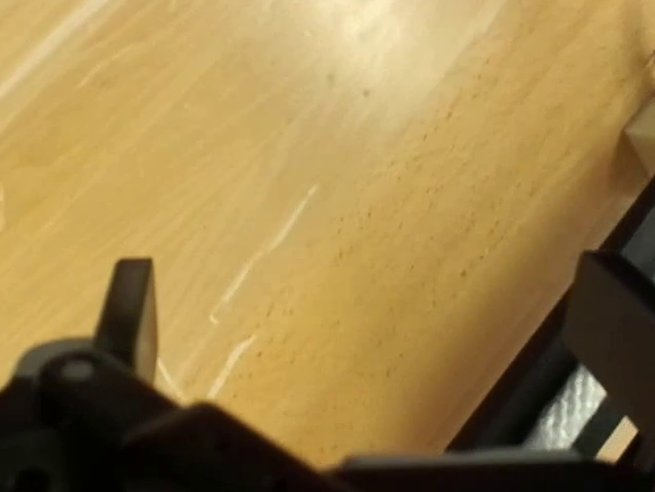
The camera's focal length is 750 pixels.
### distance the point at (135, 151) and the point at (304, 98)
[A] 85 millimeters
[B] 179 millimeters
A

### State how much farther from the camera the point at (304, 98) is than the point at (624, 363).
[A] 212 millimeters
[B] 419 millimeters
A

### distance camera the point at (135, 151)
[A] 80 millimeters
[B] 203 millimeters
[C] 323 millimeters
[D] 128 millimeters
C

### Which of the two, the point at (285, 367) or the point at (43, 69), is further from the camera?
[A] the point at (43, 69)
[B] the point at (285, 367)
B

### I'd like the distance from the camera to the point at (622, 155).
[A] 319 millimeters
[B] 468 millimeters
B

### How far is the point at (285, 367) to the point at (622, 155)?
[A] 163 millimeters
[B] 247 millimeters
B

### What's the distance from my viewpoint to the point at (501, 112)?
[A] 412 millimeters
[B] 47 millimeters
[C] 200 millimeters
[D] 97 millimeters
A

